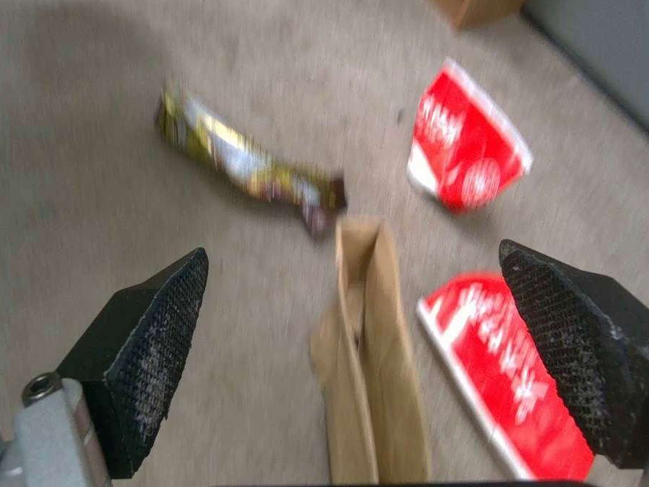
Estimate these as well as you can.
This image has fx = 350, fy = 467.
point-to-point distance pixel (200, 445)–the red-and-white wrapper at pixel (512, 371) - 26 cm.
distance camera to pixel (22, 168) - 29 cm.
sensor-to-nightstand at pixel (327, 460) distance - Not visible.
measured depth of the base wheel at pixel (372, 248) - Not in this picture.
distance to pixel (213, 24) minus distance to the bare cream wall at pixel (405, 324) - No bare cream wall in this image.
